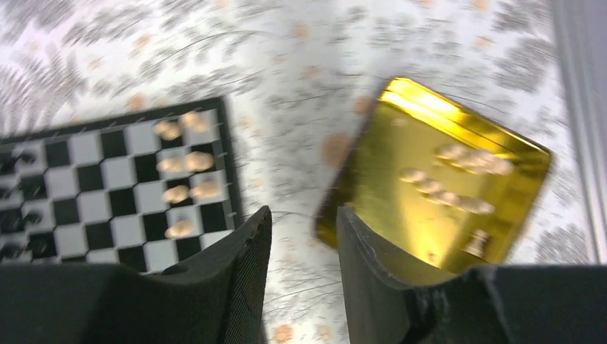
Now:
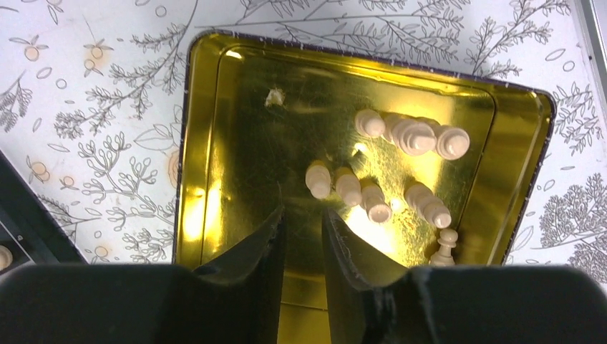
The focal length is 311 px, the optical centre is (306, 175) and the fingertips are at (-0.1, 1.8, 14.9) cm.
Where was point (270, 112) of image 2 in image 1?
[394, 129]
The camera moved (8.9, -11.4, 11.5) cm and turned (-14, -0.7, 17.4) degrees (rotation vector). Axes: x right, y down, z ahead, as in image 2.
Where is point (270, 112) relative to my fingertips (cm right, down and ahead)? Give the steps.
Same point in image 1: (394, 129)
Lens distortion: small
With the camera's turn undone = (394, 129) rotated by (14, 0.7, -17.4) degrees = (374, 20)
Shift in x = 374 - 270 = 104 px
Pixels from centre = 374 - 306 = 68 px
Depth = (focal length * move right - pixels from centre * move ahead) / shift = (311 * 8.9 - 68 * 11.5) / 104 = (2767.9 - 782) / 104 = 1985.9 / 104 = 19.1 cm
Right of the camera = (x - centre x) * depth / focal length = (270 - 306) * 19.1 / 311 = -2.2 cm
Down from the camera = (y - centre y) * depth / focal length = (112 - 175) * 19.1 / 311 = -3.9 cm
From the fingertips = (right, down, depth) - fingertips = (-2.2, -3.9, 19.1) - (-0.1, 1.8, 14.9) = (-2.1, -5.7, 4.2) cm
Between the fingers? no
